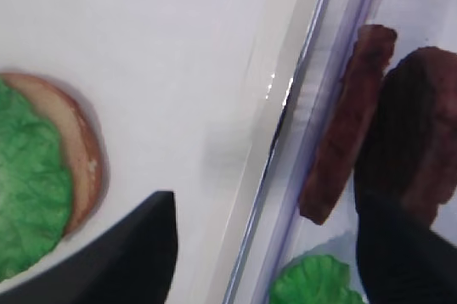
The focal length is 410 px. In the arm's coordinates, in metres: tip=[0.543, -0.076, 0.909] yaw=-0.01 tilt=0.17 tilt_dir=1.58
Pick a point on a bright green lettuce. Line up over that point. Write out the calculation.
Bright green lettuce: pixel (32, 180)
Where the gripper would land: (266, 132)
Gap right in the image ≈ -0.124 m
Gap up in the image ≈ -0.022 m
Image right, in the arm's axes = (cos(yaw), sin(yaw)) = (cos(-0.01), sin(-0.01)) = (1.000, -0.010)
Image up, in the arm's axes = (-sin(yaw), cos(yaw)) = (0.010, 1.000)
Move = gap right × image right + gap up × image up = -0.124 × (1.000, -0.010) + (-0.022) × (0.010, 1.000) = (-0.124, -0.021) m
Goal = tip + move = (0.543, -0.076) + (-0.124, -0.021) = (0.419, -0.097) m
Length of the move = √((-0.124)² + (-0.021)²) = 0.126 m
Lined up before the move (within 0.02 m)? 0.126 ≥ 0.02, so no
